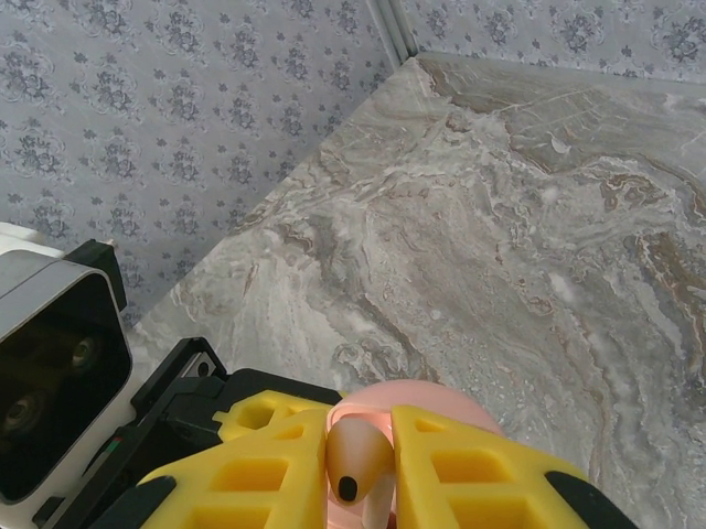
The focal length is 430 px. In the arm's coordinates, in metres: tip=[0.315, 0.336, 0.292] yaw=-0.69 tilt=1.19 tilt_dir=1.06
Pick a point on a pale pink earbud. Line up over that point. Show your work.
Pale pink earbud: pixel (354, 463)
Where the gripper would land: (359, 427)
Gap right in the picture ≈ 0.003 m
Gap up in the picture ≈ -0.009 m
Picture right, in the arm's axes = (cos(yaw), sin(yaw)) = (cos(-0.69), sin(-0.69)) = (0.771, -0.637)
Picture up, in the arm's axes = (-sin(yaw), cos(yaw)) = (0.637, 0.771)
Move = gap right * picture right + gap up * picture up = 0.003 * (0.771, -0.637) + (-0.009) * (0.637, 0.771) = (-0.003, -0.009) m
Goal = tip + move = (0.315, 0.336) + (-0.003, -0.009) = (0.312, 0.327) m
Distance to move = sqrt((-0.003)^2 + (-0.009)^2) = 0.009 m
Lined up already (within 0.02 m)? 0.009 < 0.02, so yes
